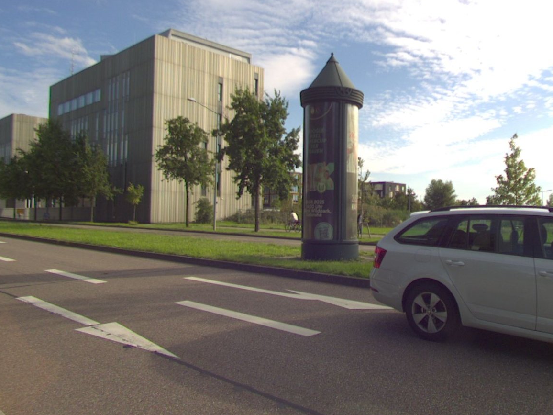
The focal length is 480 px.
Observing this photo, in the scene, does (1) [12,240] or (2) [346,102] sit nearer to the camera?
(2) [346,102]

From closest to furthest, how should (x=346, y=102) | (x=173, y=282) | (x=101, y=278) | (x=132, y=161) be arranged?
(x=173, y=282)
(x=101, y=278)
(x=346, y=102)
(x=132, y=161)

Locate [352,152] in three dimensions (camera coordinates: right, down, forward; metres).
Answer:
(1.98, -1.38, 12.22)

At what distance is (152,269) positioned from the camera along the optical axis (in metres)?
12.2

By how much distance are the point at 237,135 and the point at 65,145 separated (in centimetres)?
3950

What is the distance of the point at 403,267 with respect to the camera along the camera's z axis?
532cm

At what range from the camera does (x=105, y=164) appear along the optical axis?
60148 millimetres

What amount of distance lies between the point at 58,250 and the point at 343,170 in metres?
12.0

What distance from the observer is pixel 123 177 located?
68.1m

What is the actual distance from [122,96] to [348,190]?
6372 centimetres

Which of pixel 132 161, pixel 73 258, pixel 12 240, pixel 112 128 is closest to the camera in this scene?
pixel 73 258

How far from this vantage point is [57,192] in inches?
2471

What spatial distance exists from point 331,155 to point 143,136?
56.0 meters

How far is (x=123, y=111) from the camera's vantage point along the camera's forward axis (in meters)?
68.6

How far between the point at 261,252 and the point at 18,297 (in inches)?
265

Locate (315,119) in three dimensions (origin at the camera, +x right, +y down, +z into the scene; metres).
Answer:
(1.00, -2.18, 12.15)

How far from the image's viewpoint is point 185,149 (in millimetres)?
41595

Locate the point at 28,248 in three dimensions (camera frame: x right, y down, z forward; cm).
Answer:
(-932, 151, 1951)

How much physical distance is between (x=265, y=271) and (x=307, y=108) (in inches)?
174

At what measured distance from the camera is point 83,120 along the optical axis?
7917 centimetres

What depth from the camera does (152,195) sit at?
6256cm

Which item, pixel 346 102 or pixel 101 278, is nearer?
pixel 101 278

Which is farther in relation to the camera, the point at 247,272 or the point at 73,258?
the point at 73,258
